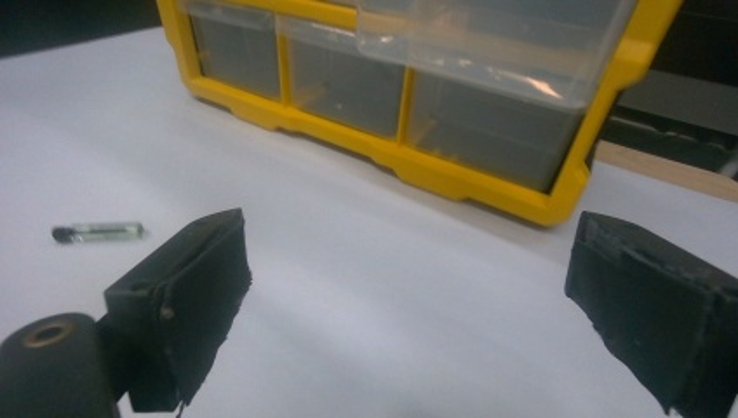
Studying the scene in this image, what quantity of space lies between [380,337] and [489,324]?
2.46 inches

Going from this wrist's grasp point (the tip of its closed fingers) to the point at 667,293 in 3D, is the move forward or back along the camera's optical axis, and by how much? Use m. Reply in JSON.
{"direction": "back", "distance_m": 0.049}

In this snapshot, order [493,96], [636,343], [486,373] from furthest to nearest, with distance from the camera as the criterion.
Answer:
1. [493,96]
2. [486,373]
3. [636,343]

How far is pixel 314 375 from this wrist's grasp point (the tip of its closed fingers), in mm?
109

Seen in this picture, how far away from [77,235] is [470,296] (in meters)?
0.25

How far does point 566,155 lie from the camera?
0.24 metres

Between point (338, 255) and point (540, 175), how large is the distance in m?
0.15

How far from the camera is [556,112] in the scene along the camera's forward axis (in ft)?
0.77

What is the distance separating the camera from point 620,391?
0.606ft

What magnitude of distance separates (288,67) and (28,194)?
0.22 meters

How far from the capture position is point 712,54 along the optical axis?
1227 millimetres

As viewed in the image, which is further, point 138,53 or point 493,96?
point 138,53

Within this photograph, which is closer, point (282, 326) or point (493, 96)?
point (282, 326)

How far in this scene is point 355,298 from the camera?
0.723ft

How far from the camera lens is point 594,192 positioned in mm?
321

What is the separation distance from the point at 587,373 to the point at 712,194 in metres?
0.29

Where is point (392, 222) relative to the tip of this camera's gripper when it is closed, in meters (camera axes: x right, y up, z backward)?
(0.009, -0.003, -0.163)

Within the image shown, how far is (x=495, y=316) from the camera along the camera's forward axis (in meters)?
0.22

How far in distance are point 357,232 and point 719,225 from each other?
283 millimetres

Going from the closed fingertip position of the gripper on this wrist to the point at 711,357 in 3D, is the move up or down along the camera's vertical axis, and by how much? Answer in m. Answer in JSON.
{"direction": "down", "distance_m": 0.017}

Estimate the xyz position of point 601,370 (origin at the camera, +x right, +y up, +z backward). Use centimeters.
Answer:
(12.0, -8.3, -19.3)

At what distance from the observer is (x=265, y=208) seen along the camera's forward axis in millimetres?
280

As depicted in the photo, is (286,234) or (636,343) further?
(286,234)

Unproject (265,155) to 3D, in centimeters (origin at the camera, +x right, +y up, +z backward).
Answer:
(-9.1, 4.6, -33.4)

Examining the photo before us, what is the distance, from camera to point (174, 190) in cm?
28.9

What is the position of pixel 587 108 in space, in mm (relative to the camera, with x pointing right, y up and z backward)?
(129, 58, -221)

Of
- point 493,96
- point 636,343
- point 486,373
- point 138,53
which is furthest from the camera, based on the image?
point 138,53
